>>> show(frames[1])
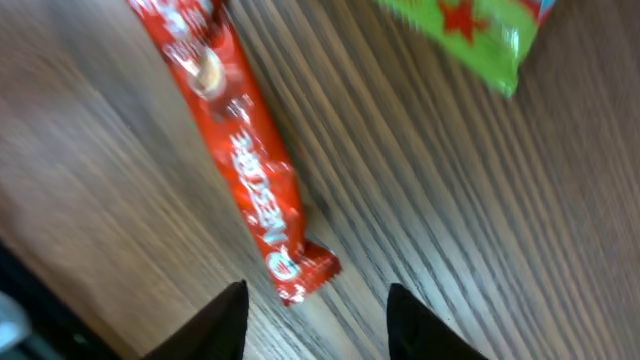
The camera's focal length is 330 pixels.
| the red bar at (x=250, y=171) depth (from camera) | 128 millimeters |
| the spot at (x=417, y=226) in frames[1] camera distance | 149 millimeters |
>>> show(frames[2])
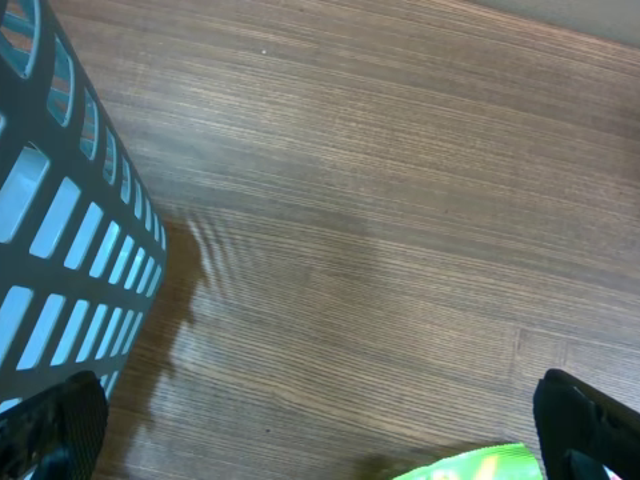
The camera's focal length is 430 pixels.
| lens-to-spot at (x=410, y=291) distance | 330 millimeters |
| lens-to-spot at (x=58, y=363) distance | 180 millimeters |
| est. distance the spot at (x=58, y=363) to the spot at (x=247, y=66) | 284 millimeters |
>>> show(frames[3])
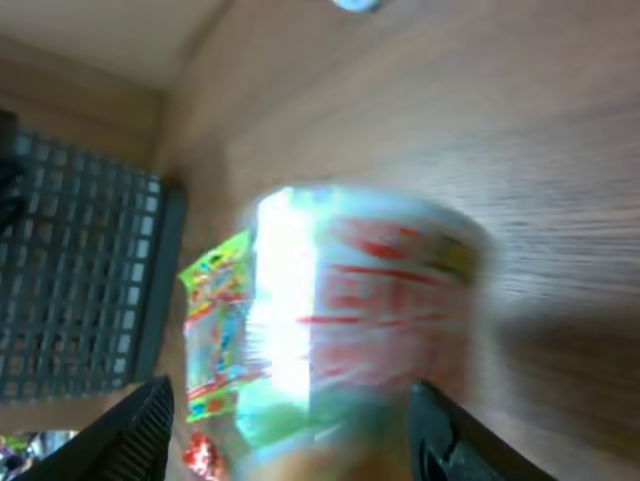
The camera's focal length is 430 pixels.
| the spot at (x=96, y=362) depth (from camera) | 600 millimeters |
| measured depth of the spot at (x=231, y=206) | 520 millimeters |
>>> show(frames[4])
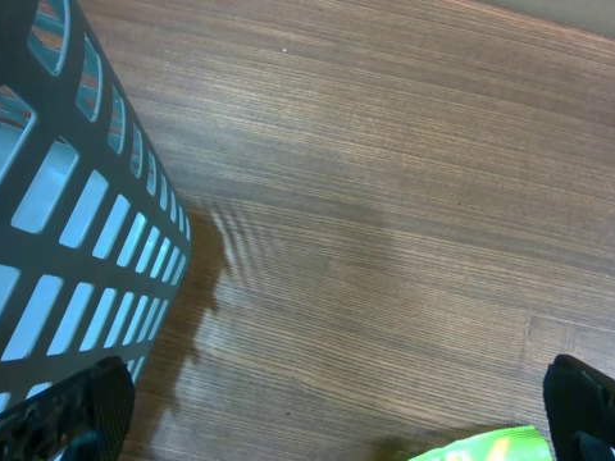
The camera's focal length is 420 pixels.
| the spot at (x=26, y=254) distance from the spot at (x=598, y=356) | 368 millimeters |
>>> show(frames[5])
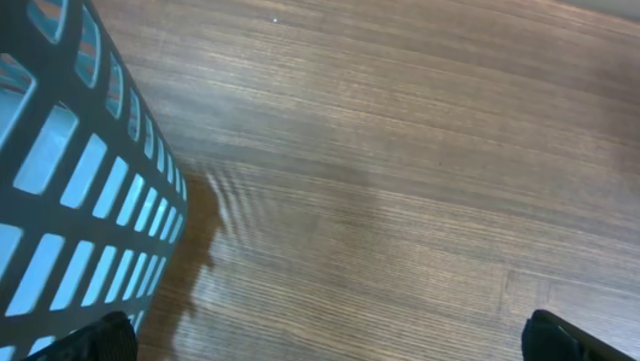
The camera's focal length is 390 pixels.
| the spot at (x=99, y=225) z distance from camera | 167 millimeters |
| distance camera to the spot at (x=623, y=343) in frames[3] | 173 millimeters |
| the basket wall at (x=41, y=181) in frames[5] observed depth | 123 millimeters |
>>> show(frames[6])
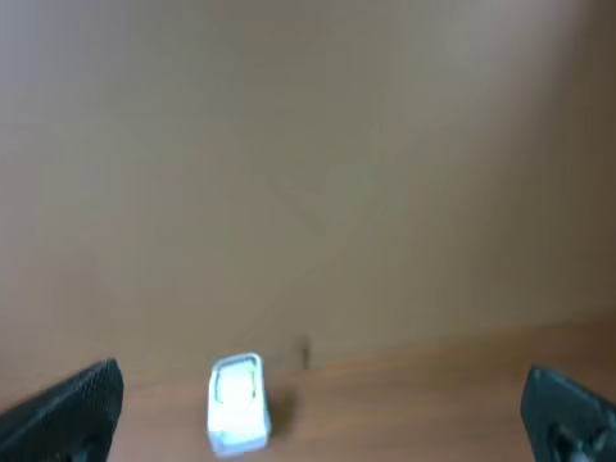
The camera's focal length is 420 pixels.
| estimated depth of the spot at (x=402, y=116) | 659 millimeters |
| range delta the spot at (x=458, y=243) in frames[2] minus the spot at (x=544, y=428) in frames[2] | 251 millimeters |
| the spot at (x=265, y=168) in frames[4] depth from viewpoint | 352 millimeters |
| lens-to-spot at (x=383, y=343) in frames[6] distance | 807 millimeters |
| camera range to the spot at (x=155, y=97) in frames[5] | 355 millimeters |
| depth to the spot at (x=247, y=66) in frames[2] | 374 millimeters |
